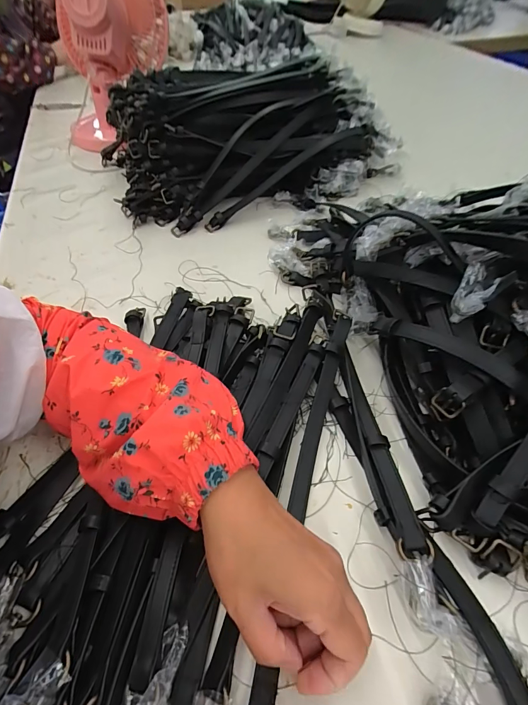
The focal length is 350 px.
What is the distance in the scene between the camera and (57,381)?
25.7cm

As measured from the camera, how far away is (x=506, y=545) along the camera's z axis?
23.9cm

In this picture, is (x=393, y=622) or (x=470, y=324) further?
(x=470, y=324)

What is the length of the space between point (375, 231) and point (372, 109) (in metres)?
0.36

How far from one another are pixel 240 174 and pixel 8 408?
482mm

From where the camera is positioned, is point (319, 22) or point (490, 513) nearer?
point (490, 513)

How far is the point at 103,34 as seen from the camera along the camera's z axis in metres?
0.60

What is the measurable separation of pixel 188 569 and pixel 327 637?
0.10m

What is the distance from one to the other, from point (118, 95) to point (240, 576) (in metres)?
0.62

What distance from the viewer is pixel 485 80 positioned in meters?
0.92

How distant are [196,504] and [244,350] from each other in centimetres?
18.6

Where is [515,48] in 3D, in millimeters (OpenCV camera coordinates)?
(741, -889, 1219)

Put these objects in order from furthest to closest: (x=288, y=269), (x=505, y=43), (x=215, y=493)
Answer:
(x=505, y=43), (x=288, y=269), (x=215, y=493)

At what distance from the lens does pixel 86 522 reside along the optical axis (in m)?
0.24

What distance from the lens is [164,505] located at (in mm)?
224

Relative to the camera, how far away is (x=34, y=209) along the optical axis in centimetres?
56.0

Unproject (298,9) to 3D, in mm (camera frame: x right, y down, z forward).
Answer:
(98, -1062, 1242)

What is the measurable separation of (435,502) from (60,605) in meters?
0.27

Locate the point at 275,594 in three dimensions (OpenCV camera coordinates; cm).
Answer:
(0.6, 13.6, 18.3)

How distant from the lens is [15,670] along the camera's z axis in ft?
0.60

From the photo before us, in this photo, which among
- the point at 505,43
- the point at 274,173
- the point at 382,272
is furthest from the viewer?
the point at 505,43

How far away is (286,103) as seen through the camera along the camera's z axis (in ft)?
1.91

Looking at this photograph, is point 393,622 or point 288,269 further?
point 288,269
